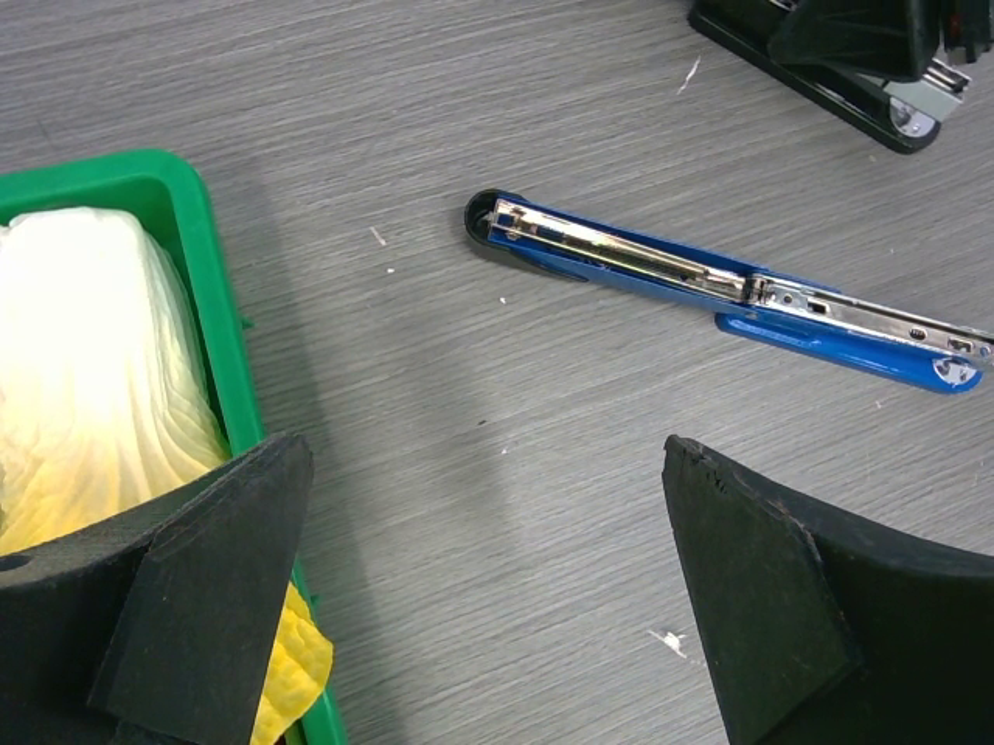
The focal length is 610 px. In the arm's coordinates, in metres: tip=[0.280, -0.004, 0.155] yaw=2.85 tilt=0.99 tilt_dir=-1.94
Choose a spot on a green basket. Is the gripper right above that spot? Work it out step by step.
Green basket: pixel (152, 185)
Going straight down, the gripper lands at: (452, 447)
Offset right in the image ≈ -0.115 m
Offset up in the image ≈ 0.097 m
Image right, in the arm's axes = (cos(yaw), sin(yaw)) = (cos(2.85), sin(2.85)) = (-0.958, 0.287)
Image up, in the arm's axes = (-sin(yaw), cos(yaw)) = (-0.287, -0.958)
Move = offset right * image right + offset up * image up = -0.115 * (-0.958, 0.287) + 0.097 * (-0.287, -0.958) = (0.082, -0.126) m
Goal = tip + move = (0.280, -0.004) + (0.082, -0.126) = (0.362, -0.130) m
Length of the move = sqrt(0.082^2 + (-0.126)^2) = 0.150 m
Lined up (within 0.02 m)? 0.150 >= 0.02, so no
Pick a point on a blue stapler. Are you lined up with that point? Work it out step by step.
Blue stapler: pixel (757, 303)
Going straight down, the gripper lands at: (452, 447)
Offset right in the image ≈ 0.143 m
Offset up in the image ≈ 0.068 m
Image right, in the arm's axes = (cos(yaw), sin(yaw)) = (cos(2.85), sin(2.85)) = (-0.958, 0.287)
Image up, in the arm's axes = (-sin(yaw), cos(yaw)) = (-0.287, -0.958)
Move = offset right * image right + offset up * image up = 0.143 * (-0.958, 0.287) + 0.068 * (-0.287, -0.958) = (-0.157, -0.024) m
Goal = tip + move = (0.280, -0.004) + (-0.157, -0.024) = (0.123, -0.028) m
Length of the move = sqrt((-0.157)^2 + (-0.024)^2) = 0.159 m
Lined up (within 0.02 m)? 0.159 >= 0.02, so no
